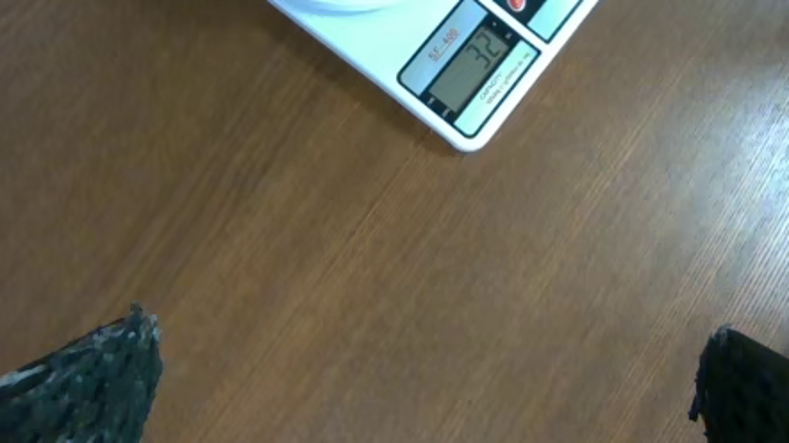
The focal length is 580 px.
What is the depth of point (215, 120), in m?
0.341
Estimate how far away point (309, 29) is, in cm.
33.2
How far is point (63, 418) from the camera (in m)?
0.071
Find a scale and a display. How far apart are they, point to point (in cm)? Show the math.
Scale: pixel (450, 25), depth ≈ 33.3 cm
Display: pixel (482, 52), depth ≈ 33.3 cm
Difference across the image ≈ 2.4 cm
Depth difference = 33.3 - 33.3 = 0.0 cm
Straight-line distance = √(difference across the image² + depth difference²) = √(2.4² + 0.0²) = 2.4 cm
